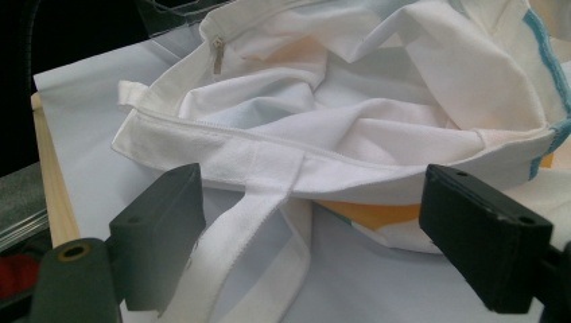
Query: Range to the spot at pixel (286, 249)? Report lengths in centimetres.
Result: 18.2 cm.
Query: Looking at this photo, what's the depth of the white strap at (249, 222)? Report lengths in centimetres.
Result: 10.5 cm.
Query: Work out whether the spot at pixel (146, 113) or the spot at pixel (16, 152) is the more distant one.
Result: The spot at pixel (16, 152).
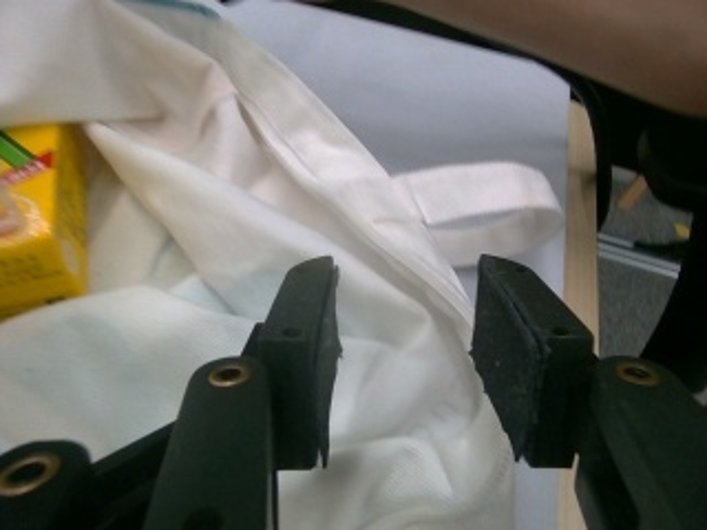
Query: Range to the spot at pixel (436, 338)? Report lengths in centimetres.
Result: 19.2 cm.
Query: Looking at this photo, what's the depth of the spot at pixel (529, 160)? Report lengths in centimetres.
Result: 34.0 cm.
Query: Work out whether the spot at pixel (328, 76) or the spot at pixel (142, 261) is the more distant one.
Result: The spot at pixel (328, 76).
